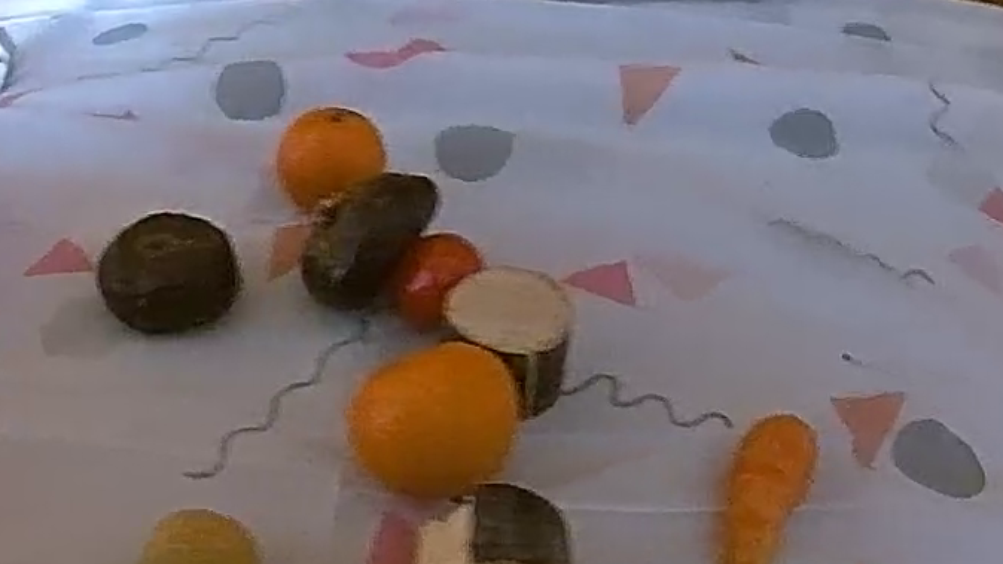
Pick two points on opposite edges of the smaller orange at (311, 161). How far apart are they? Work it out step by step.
True size ≈ 3.9 cm
Edges: (277, 182), (373, 123)
Size in the image = √((373 - 277)² + (182 - 123)²) = 113 px
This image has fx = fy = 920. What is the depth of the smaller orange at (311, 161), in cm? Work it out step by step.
Distance = focal length · true size / size in the image = 920 · 3.9 / 113 = 31.8 cm
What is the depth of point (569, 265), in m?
0.30
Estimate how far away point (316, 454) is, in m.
0.23
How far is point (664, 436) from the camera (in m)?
0.24
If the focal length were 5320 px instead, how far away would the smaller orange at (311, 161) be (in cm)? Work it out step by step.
Distance = focal length · true size / size in the image = 5320 · 3.9 / 113 = 183.6 cm
